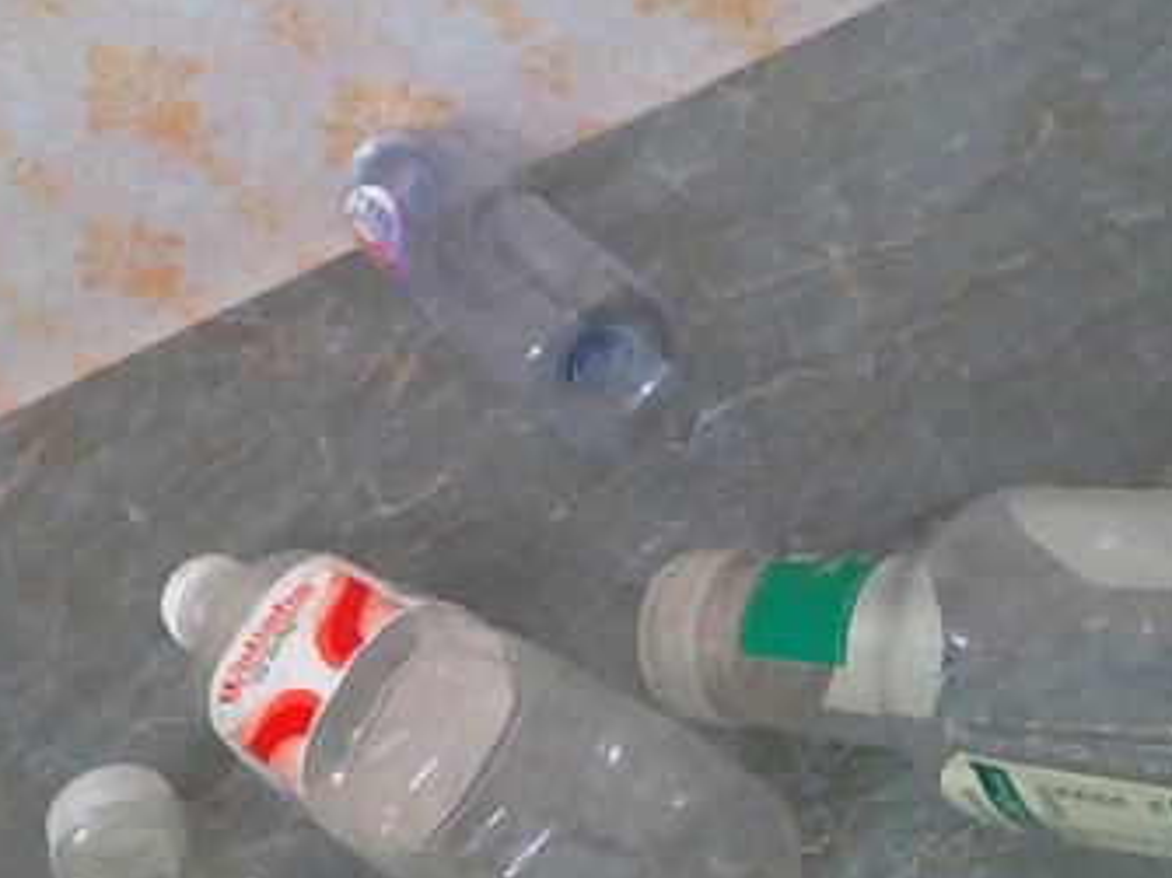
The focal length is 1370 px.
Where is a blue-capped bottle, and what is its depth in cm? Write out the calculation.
Pixel: (502, 271)
Endpoints: (461, 341), (572, 224)
Size in pixels = √((572 − 461)² + (341 − 224)²) = 161 px
True size ≈ 4.8 cm
Depth = focal length × true size ÷ size in pixels = 1370 × 4.8 ÷ 161 = 40.8 cm
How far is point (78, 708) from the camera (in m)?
0.510
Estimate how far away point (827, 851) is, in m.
0.308
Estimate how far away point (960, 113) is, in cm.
40.6
